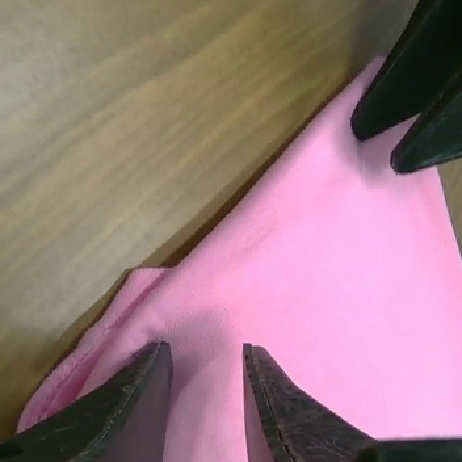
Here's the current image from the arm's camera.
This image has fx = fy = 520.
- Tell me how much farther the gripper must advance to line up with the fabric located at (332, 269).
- 2.6 in
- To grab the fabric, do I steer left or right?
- right
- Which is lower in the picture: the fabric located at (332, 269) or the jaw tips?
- the jaw tips
